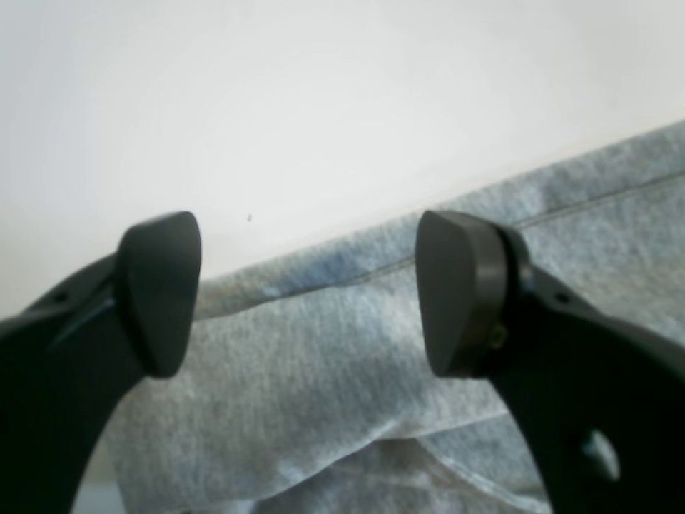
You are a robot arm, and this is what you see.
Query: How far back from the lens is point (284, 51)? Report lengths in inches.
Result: Its depth is about 6.7 in.
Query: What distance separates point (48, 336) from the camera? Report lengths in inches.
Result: That's 2.4 in.
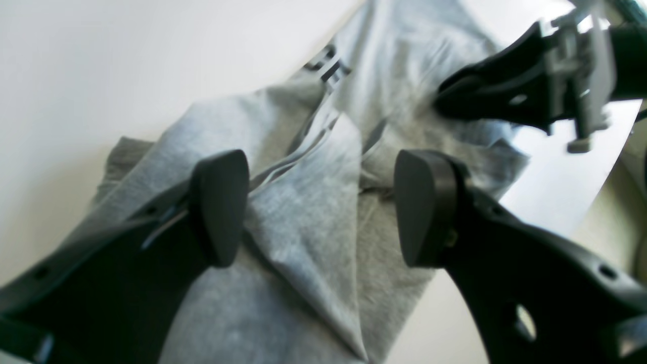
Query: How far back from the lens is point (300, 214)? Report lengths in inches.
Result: Its depth is about 7.1 in.
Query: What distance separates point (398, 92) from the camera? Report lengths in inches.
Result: That's 10.1 in.
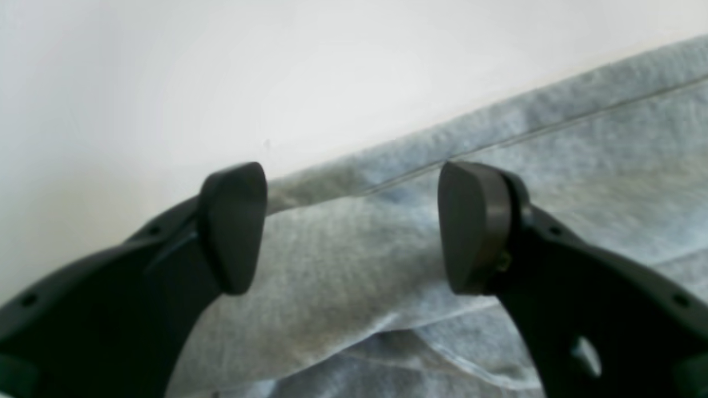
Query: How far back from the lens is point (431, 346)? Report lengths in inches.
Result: Its depth is about 5.3 in.
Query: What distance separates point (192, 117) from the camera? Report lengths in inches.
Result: That's 6.8 in.
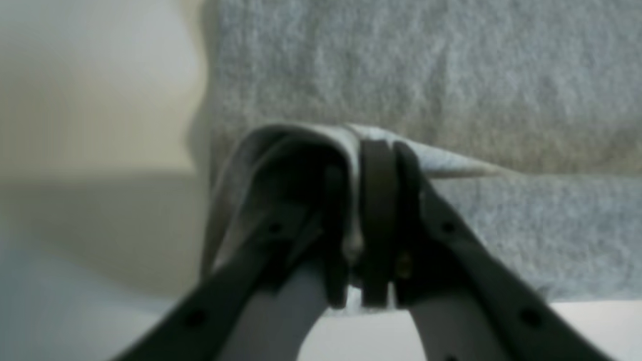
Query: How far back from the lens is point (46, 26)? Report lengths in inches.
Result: Its depth is about 8.5 in.
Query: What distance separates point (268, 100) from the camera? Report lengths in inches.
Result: That's 8.1 in.
